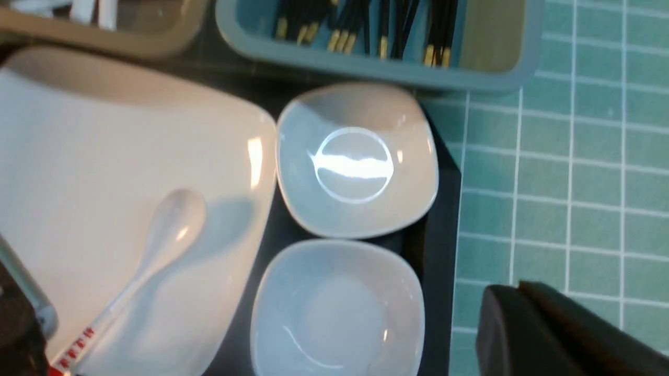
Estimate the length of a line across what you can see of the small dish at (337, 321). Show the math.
Physical size ≈ 13.0 cm
Edges: (253, 307), (424, 307)
Apparent size = 424 - 253 = 171 px
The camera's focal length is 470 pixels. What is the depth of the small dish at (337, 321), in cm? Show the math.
Distance from the camera = focal length × physical size / apparent size = 470 × 13.0 / 171 = 35.7 cm
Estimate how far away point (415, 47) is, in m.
0.423
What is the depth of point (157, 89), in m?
0.393
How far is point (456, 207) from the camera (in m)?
0.374
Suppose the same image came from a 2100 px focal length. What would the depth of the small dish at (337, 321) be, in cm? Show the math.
Distance from the camera = focal length × physical size / apparent size = 2100 × 13.0 / 171 = 159.6 cm
